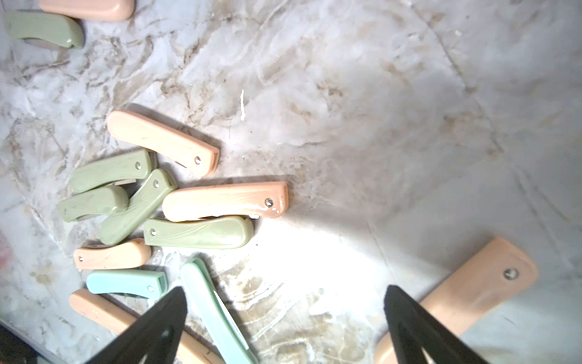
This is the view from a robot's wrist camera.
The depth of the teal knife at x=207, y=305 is 16 cm.
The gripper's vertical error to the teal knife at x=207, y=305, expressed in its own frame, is 6 cm down.
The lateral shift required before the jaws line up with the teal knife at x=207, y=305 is 6 cm to the left.
